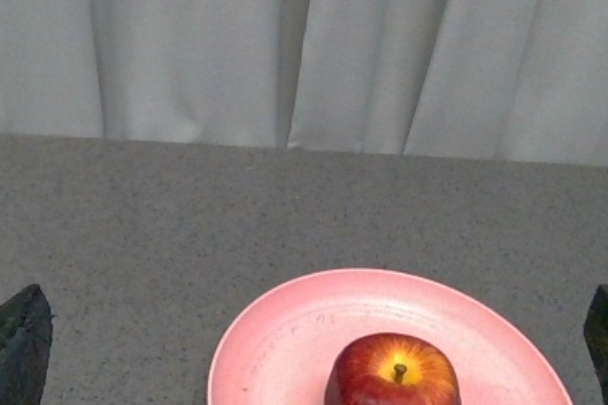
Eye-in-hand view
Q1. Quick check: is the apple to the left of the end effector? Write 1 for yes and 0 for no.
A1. 0

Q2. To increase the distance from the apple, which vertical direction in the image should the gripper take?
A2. up

